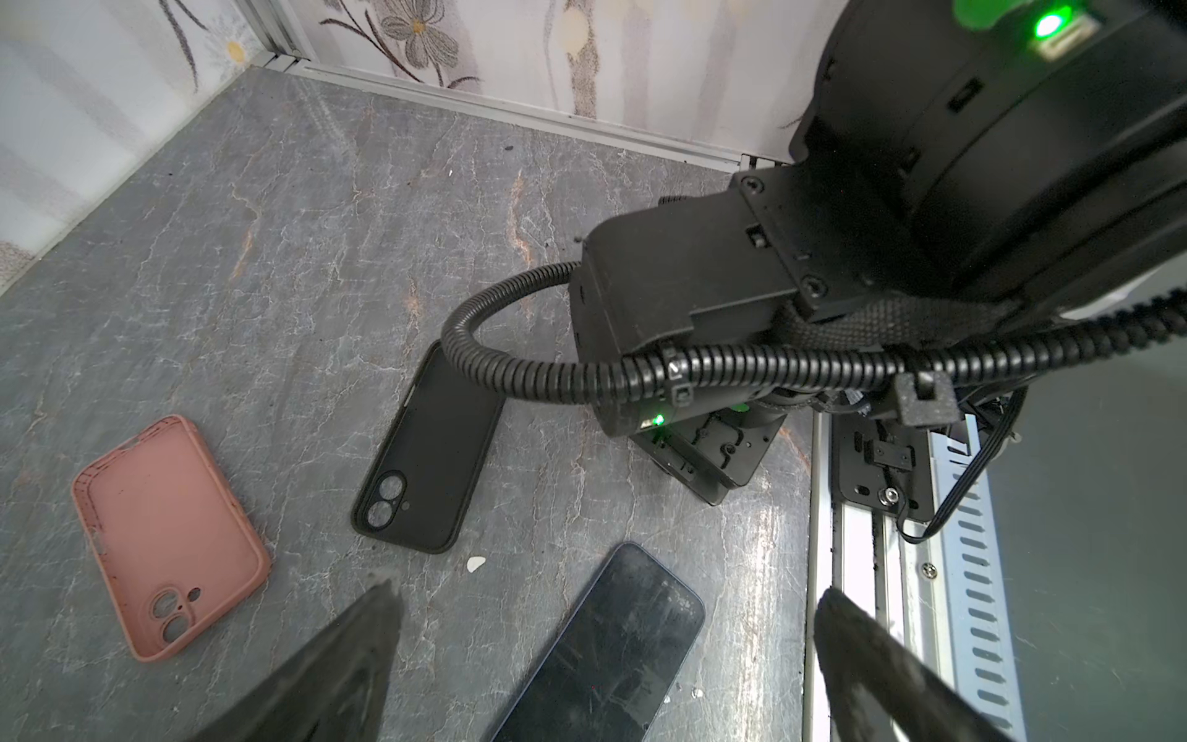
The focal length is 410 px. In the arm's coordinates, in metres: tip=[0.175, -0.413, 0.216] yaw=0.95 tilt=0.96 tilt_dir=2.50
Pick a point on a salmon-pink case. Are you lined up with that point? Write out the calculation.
Salmon-pink case: pixel (175, 542)
Spot straight below the gripper: (593, 606)
Offset right in the picture ≈ -0.283 m
Offset up in the picture ≈ 0.038 m
Picture right, in the arm's axes = (cos(yaw), sin(yaw)) = (cos(0.95), sin(0.95)) = (0.582, 0.813)
Picture up, in the arm's axes = (-sin(yaw), cos(yaw)) = (-0.813, 0.582)
Move = offset right * picture right + offset up * picture up = -0.283 * (0.582, 0.813) + 0.038 * (-0.813, 0.582) = (-0.196, -0.208) m
New position = tip + move = (0.175, -0.413) + (-0.196, -0.208) = (-0.021, -0.621) m
Distance to move = sqrt((-0.196)^2 + (-0.208)^2) = 0.286 m
Lined up (within 0.02 m)? 0.286 >= 0.02, so no
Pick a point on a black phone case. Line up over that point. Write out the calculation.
Black phone case: pixel (402, 532)
Spot straight below the gripper: (593, 606)
Offset right in the picture ≈ -0.133 m
Offset up in the picture ≈ 0.044 m
Picture right, in the arm's axes = (cos(yaw), sin(yaw)) = (cos(0.95), sin(0.95)) = (0.582, 0.813)
Picture up, in the arm's axes = (-sin(yaw), cos(yaw)) = (-0.813, 0.582)
Move = offset right * picture right + offset up * picture up = -0.133 * (0.582, 0.813) + 0.044 * (-0.813, 0.582) = (-0.113, -0.083) m
New position = tip + move = (0.175, -0.413) + (-0.113, -0.083) = (0.062, -0.496) m
Distance to move = sqrt((-0.113)^2 + (-0.083)^2) = 0.140 m
Lined up before moving (within 0.02 m)? 0.140 >= 0.02, so no
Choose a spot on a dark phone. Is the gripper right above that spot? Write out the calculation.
Dark phone: pixel (599, 684)
Spot straight below the gripper: (593, 606)
Offset right in the picture ≈ 0.005 m
Offset up in the picture ≈ -0.040 m
Picture right, in the arm's axes = (cos(yaw), sin(yaw)) = (cos(0.95), sin(0.95)) = (0.582, 0.813)
Picture up, in the arm's axes = (-sin(yaw), cos(yaw)) = (-0.813, 0.582)
Move = offset right * picture right + offset up * picture up = 0.005 * (0.582, 0.813) + (-0.040) * (-0.813, 0.582) = (0.035, -0.019) m
New position = tip + move = (0.175, -0.413) + (0.035, -0.019) = (0.210, -0.432) m
Distance to move = sqrt(0.035^2 + (-0.019)^2) = 0.040 m
Lined up (within 0.02 m)? 0.040 >= 0.02, so no
